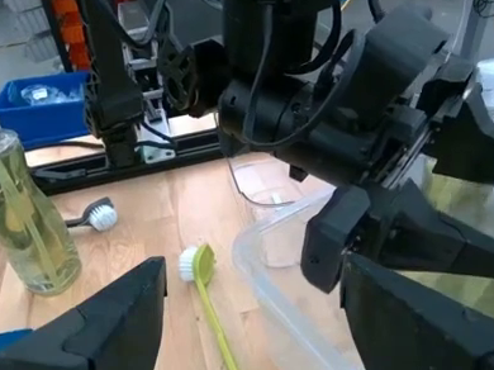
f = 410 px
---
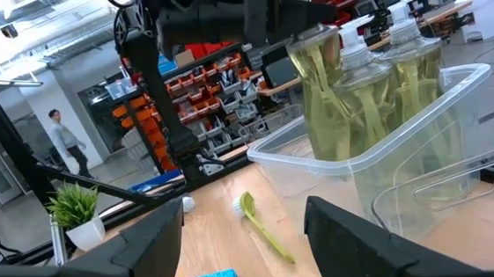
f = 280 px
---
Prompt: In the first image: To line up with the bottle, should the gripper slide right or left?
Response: left

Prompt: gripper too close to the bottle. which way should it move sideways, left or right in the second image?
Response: left

